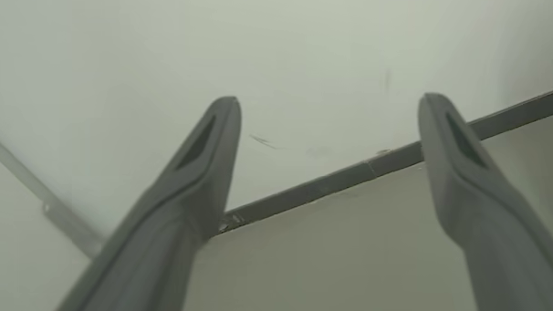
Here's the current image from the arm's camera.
Q1. What is the distance between the camera and pixel <415, 251>? Report lengths in centimetres.
A1. Roughly 74.9 cm from the viewpoint.

Q2. Give me the depth of pixel <89, 54>. Report lengths in centimetres.
A2. I'd estimate 83.3 cm.

Q3. Guess how far pixel <401, 148> is from the lens. Report lengths in centimetres.
A3. Pixel <401, 148> sits about 86.8 cm away.

